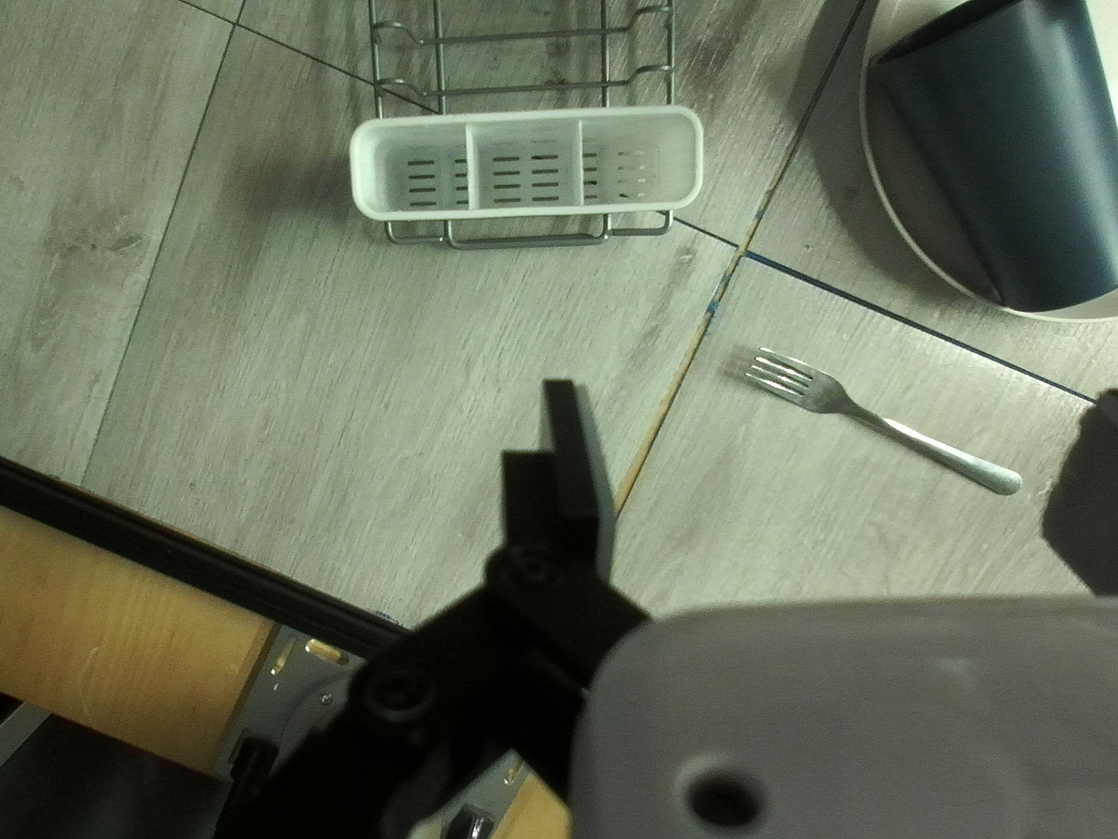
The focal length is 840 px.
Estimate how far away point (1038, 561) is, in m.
0.508
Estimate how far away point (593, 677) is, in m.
0.088
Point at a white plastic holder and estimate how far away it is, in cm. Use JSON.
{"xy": [575, 161], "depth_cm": 38.6}
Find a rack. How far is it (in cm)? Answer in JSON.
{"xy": [435, 94], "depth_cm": 46.6}
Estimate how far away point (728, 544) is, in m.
0.517
